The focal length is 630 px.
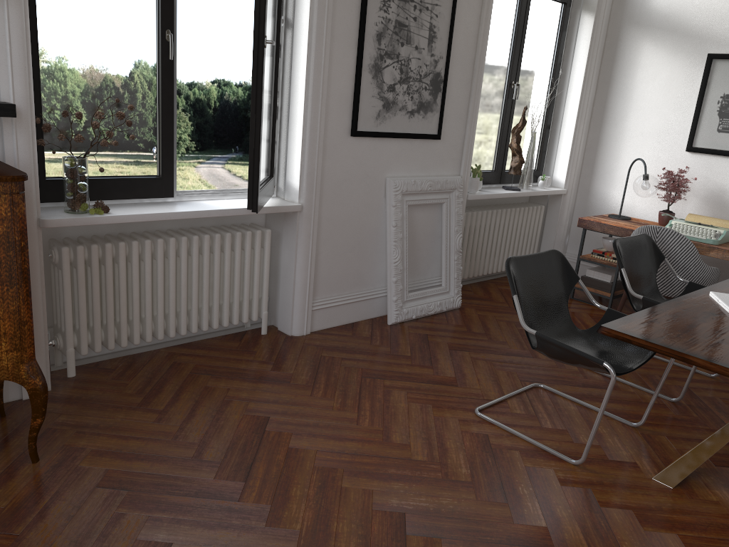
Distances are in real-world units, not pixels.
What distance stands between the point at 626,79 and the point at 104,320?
5.01 metres

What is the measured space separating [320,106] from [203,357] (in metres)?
1.69

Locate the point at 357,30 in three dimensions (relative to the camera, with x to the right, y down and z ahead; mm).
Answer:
(-47, -1607, 3959)

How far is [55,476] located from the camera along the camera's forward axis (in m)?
2.57

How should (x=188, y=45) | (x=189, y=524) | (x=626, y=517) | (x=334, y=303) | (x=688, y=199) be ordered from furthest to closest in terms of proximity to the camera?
(x=188, y=45), (x=688, y=199), (x=334, y=303), (x=626, y=517), (x=189, y=524)

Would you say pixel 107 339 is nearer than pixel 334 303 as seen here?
Yes

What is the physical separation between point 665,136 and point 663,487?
12.6ft

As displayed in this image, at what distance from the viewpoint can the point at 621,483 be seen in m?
2.90

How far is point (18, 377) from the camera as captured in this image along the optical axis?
2.49 meters

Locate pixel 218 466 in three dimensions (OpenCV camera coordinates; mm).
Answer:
(-632, 780, 2742)

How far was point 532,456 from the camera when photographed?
305 cm

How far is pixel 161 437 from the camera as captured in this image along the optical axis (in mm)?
2923

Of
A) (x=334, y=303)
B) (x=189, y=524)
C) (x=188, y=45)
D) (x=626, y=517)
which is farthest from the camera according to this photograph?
(x=188, y=45)

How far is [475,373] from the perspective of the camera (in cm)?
395

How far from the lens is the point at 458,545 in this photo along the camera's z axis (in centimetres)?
239

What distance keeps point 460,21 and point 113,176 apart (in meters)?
2.70

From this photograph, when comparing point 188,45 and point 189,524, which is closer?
point 189,524

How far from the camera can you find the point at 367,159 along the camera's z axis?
14.2 ft

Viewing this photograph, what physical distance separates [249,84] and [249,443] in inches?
212

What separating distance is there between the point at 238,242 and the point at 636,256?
2607mm

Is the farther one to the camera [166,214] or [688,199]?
[688,199]

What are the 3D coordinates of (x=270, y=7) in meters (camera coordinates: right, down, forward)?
(-0.52, -1.53, 3.46)

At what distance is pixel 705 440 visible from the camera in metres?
3.05
